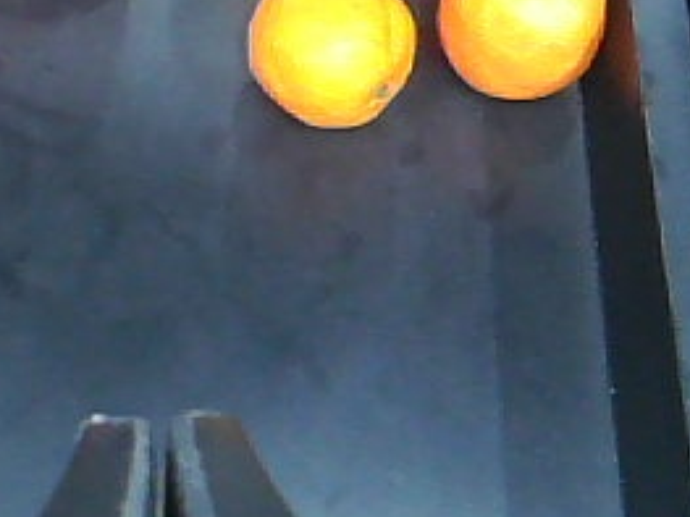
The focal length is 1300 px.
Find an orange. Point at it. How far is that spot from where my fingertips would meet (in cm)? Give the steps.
Where the fingertips would meet: at (167, 512), depth ≈ 12.0 cm
Orange: at (520, 6), depth ≈ 56.1 cm
Ahead = object depth - fingertip depth = 56.1 - 12.0 = 44.1 cm
Right of the fingertips ≈ 15.2 cm
Down from the fingertips ≈ -10.7 cm
Total distance = sqrt(ahead^2 + right^2 + down^2) = sqrt(44.1^2 + 15.2^2 + (-10.7)^2) = 47.9 cm
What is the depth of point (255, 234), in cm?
57.3
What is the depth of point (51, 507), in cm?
9.8
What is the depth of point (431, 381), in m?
0.537
